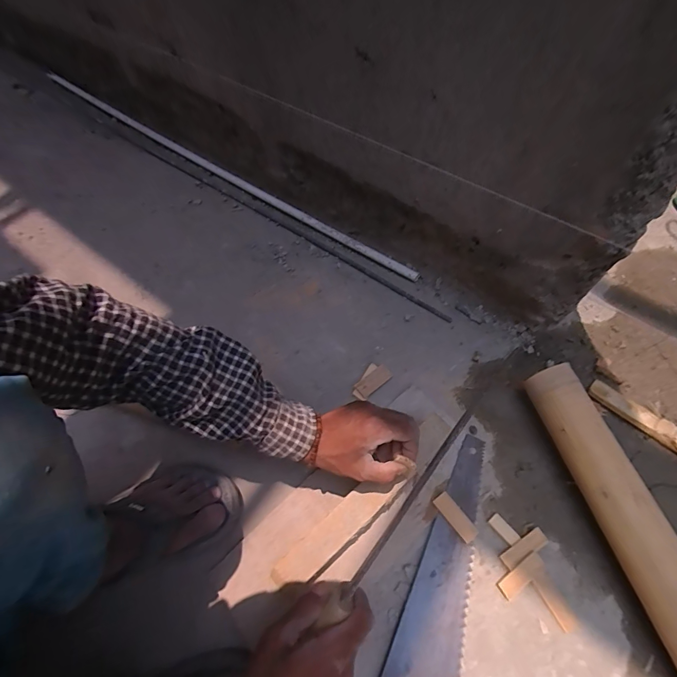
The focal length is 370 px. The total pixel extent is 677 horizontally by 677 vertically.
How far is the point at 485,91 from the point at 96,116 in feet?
3.30

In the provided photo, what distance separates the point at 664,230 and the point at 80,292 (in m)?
0.97

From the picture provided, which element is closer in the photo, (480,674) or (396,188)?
(480,674)

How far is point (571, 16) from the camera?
0.966 feet

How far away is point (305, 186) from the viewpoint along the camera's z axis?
697mm

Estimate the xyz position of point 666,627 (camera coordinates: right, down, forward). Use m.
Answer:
(0.352, 0.310, 0.396)

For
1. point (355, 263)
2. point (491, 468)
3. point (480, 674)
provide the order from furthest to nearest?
point (355, 263), point (491, 468), point (480, 674)

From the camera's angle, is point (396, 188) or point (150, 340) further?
point (396, 188)

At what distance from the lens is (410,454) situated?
0.41 meters

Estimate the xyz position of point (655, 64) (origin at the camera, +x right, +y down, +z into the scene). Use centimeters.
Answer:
(24.3, -21.1, 28.4)

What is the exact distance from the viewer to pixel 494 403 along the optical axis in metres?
0.57

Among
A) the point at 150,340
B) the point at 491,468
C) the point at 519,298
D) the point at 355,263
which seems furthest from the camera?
the point at 355,263

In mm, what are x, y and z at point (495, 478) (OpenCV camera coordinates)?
(221, 197, 518)

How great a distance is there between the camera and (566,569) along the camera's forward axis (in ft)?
1.52

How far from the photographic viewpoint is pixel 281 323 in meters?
0.65

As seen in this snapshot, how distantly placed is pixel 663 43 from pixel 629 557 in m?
0.51

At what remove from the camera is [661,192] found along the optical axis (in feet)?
1.16

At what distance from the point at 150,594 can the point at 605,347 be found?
75.6 centimetres

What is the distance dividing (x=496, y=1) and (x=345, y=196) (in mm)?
352

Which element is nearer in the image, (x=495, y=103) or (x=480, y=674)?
(x=495, y=103)

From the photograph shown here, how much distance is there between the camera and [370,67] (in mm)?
438

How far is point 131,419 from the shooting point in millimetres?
583

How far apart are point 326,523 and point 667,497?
0.46 metres
